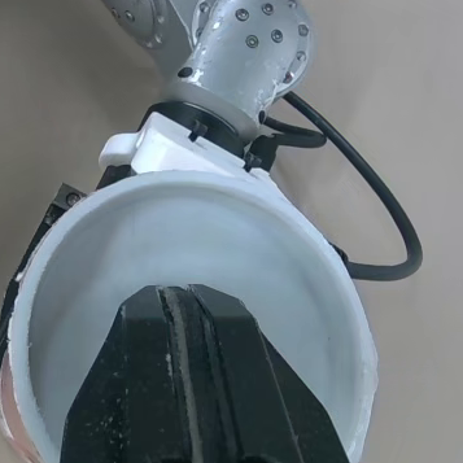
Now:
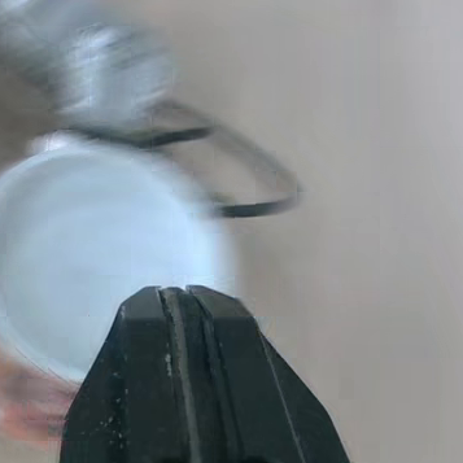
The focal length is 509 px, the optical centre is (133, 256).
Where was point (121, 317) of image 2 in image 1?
on the gripper
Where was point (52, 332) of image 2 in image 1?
hidden
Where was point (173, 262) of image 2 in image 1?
hidden
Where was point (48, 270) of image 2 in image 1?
hidden
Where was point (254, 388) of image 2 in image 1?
on the gripper
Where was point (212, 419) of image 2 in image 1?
on the gripper
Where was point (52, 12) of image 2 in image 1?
out of view
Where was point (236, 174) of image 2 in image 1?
[335, 198]
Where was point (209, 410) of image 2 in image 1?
on the gripper
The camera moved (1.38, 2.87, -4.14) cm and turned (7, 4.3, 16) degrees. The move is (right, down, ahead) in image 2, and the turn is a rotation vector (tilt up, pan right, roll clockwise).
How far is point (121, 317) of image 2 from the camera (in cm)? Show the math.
In image 1: it moves with the camera, so can't triangulate
Depth by eye ≈ 7.8 cm
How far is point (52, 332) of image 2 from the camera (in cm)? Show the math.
In image 1: hidden, so can't triangulate
Depth by eye ≈ 11.1 cm
